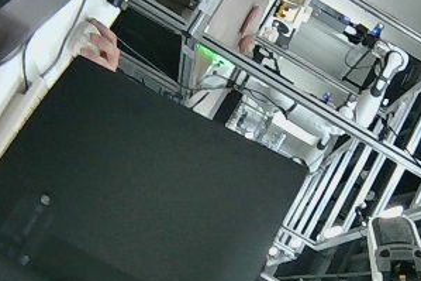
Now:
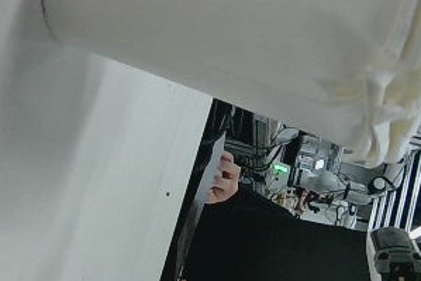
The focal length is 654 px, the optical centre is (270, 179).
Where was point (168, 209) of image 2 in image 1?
out of view
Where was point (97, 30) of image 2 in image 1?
out of view
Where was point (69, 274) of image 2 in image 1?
out of view
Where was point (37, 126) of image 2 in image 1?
out of view
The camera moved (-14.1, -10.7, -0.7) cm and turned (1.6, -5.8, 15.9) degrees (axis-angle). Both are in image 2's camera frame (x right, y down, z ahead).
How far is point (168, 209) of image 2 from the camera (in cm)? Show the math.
Same point in image 1: out of view, so can't triangulate
Depth by eye ≈ 49.6 cm
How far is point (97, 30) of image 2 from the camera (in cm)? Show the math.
Same point in image 1: out of view, so can't triangulate
Depth by eye ≈ 20.2 cm
